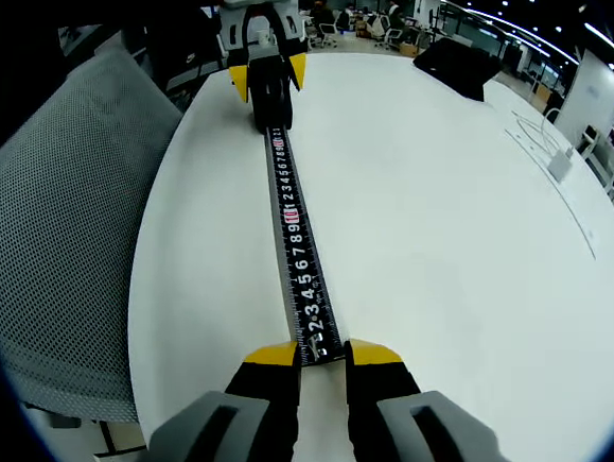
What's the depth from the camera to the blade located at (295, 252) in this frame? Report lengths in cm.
15.0

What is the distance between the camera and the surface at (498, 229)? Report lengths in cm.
15.8

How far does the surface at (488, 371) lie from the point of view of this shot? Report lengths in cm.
9.6

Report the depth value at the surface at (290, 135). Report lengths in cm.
24.1

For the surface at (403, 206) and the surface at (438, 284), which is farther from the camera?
surface at (403, 206)

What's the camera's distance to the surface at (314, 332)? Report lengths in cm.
11.9

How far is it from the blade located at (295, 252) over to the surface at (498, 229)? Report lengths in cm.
19.1

